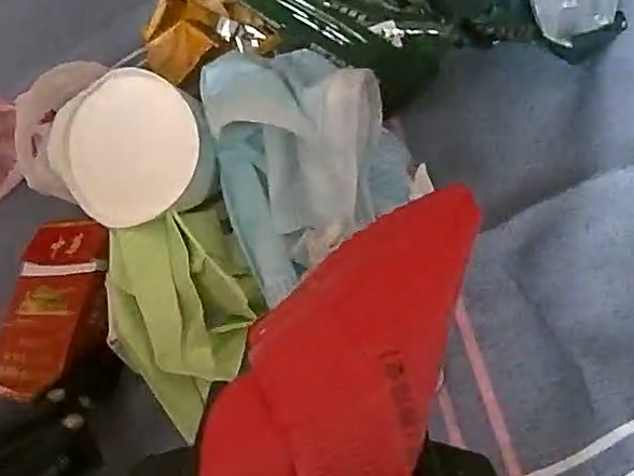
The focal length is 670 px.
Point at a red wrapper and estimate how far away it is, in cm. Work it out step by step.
Pixel: (343, 395)
Endpoints: (203, 422), (416, 472)
Apparent size = sqrt((416 - 203)^2 + (472 - 422)^2) = 219 px
Actual size ≈ 3.3 cm
Depth = focal length * actual size / apparent size = 670 * 3.3 / 219 = 10.1 cm
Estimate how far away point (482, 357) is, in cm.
20.6
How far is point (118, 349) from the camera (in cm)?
23.2
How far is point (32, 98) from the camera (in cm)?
30.0
